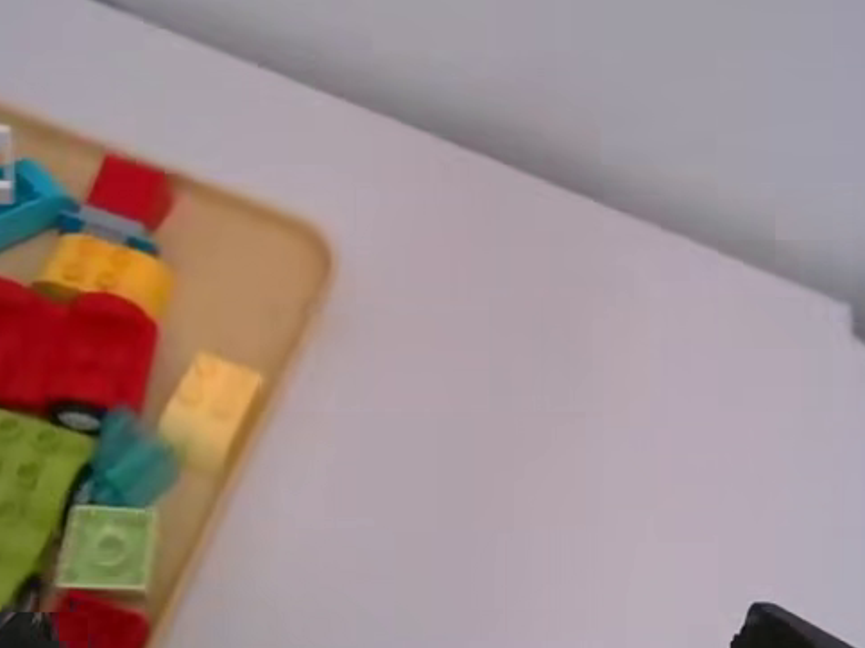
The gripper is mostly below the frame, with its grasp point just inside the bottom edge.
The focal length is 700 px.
Q: how much do we shift the wrist sideways to center the fingers on the block tray at [271, 249]
Measure in cm.
A: left: 6.6 cm
Q: What's the remaining forward stroke to the block tray at [271, 249], in cm?
A: 31.3 cm
